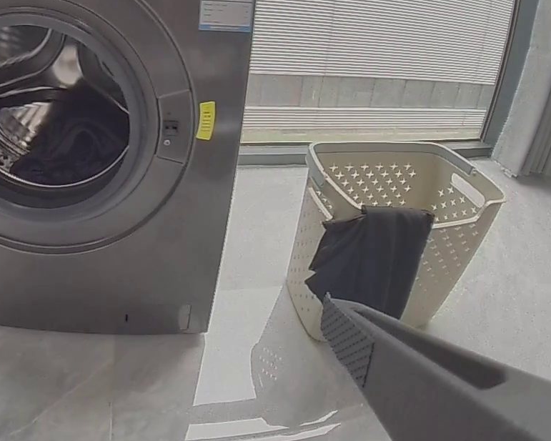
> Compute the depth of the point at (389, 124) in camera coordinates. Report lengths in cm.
Maybe 161.8 centimetres.
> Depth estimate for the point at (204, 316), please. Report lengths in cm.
72.9 centimetres from the camera.
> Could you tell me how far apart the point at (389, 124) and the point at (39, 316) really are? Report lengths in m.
Around 1.494 metres, point to point.
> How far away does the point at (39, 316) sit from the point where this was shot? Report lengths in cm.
The depth is 62.4 centimetres.
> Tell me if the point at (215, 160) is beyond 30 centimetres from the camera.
yep
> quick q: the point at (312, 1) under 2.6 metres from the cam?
yep
